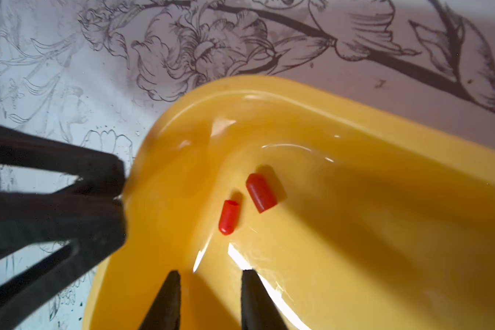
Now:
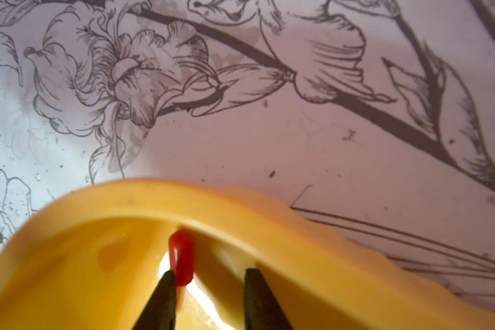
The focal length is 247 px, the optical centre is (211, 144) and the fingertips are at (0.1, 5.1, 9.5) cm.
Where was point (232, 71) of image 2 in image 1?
[285, 43]
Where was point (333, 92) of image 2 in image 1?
[367, 51]
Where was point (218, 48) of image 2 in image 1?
[275, 27]
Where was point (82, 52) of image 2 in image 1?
[172, 41]
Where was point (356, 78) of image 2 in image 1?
[387, 38]
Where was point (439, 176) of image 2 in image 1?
[459, 110]
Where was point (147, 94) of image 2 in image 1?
[219, 66]
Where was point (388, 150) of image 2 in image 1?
[413, 92]
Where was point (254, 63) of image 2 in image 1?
[303, 35]
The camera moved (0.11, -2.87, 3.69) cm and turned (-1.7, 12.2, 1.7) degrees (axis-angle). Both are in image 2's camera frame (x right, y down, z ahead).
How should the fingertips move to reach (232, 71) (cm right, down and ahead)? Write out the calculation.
In image 1: (285, 43)
Lens distortion: small, but non-square pixels can throw off triangulation
Depth by eye: about 10.4 cm
Right of the camera: about 0.9 cm
Down from the camera: about -2.8 cm
From the fingertips = (right, down, depth) - fingertips = (0.9, -2.8, 10.4) - (0.1, 5.1, 9.5) = (0.8, -7.9, 0.9) cm
If I closed now, would that point be between the fingertips? no
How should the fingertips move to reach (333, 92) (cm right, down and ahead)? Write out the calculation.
In image 1: (367, 51)
Lens distortion: small, but non-square pixels can throw off triangulation
Depth by eye: about 9.2 cm
Right of the camera = (x - centre x) * depth / focal length = (333 - 211) * 9.2 / 247 = 4.5 cm
Down from the camera = (y - centre y) * depth / focal length = (92 - 144) * 9.2 / 247 = -1.9 cm
From the fingertips = (right, down, depth) - fingertips = (4.5, -1.9, 9.2) - (0.1, 5.1, 9.5) = (4.4, -7.0, -0.3) cm
If I closed now, would that point be between the fingertips? no
